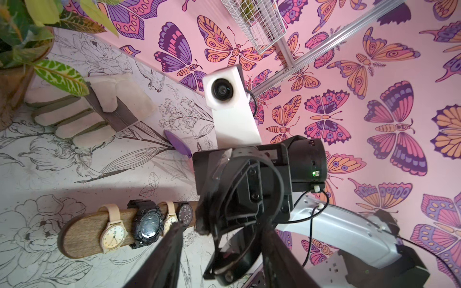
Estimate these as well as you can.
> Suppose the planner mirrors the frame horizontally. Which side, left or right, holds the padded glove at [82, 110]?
right
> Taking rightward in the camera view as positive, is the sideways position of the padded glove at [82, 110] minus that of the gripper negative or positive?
negative
